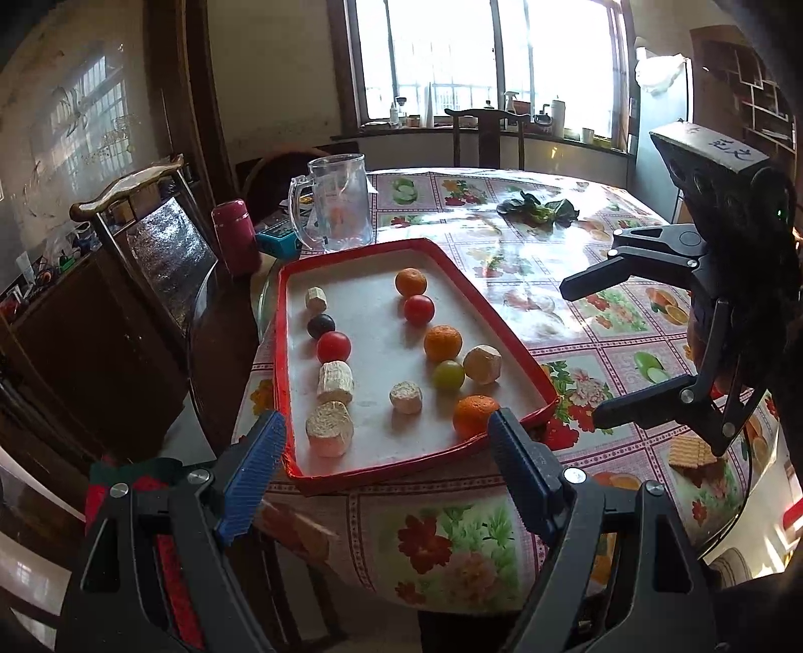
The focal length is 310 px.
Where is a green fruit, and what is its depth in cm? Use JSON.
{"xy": [448, 374], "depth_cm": 24.1}
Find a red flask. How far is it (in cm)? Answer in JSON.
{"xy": [234, 241], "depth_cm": 47.6}
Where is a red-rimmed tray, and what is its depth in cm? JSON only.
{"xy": [517, 347], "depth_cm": 25.3}
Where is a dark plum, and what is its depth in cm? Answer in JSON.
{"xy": [320, 325], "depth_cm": 30.3}
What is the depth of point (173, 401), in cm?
104.8
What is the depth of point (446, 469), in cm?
20.1
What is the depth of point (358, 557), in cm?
17.0
